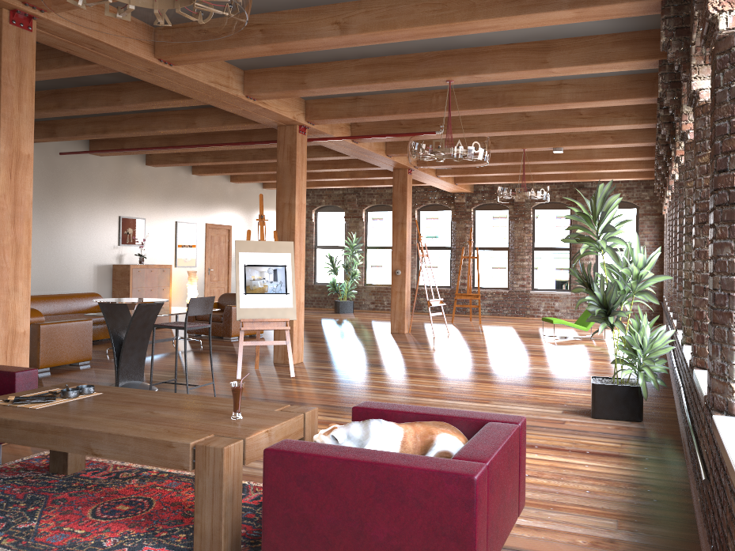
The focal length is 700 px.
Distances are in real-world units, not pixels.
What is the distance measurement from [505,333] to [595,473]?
9.04 metres

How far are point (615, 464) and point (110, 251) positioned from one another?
10262 millimetres

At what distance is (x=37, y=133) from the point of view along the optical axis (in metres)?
10.6

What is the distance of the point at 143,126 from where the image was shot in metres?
9.85

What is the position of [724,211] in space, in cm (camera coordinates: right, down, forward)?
(161, -29, 314)

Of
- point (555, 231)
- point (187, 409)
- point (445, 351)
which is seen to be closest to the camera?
point (187, 409)

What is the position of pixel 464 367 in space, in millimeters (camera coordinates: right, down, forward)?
(1251, 1177, 9041)

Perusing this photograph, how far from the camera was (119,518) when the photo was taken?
3.60 meters

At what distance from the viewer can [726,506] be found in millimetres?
2585

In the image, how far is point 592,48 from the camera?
6.18m

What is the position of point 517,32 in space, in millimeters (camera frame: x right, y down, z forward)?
(1332, -2151, 6140)

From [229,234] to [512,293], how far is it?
274 inches

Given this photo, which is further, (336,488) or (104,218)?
(104,218)

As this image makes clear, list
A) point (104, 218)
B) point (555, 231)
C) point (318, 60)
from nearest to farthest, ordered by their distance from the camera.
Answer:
point (318, 60) < point (104, 218) < point (555, 231)

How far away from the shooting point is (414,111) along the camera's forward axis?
8.35m

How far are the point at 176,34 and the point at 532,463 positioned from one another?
3.47 meters

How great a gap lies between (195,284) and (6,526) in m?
10.6

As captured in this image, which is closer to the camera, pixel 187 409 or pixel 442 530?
pixel 442 530

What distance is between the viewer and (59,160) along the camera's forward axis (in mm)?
11515

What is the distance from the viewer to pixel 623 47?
19.9ft

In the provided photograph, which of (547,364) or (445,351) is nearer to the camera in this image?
(547,364)

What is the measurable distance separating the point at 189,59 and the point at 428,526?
4.98m

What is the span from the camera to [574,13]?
4.90m
